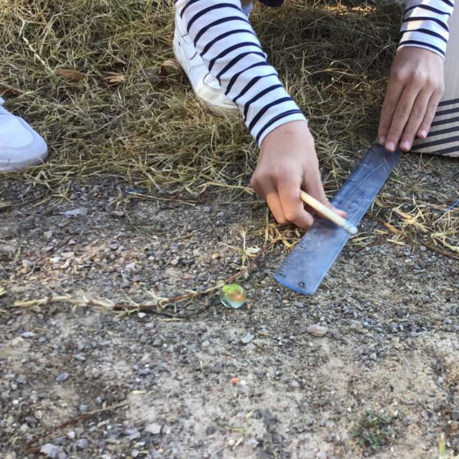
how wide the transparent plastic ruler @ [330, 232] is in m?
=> 0.03
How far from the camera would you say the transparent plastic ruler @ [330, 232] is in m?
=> 0.71
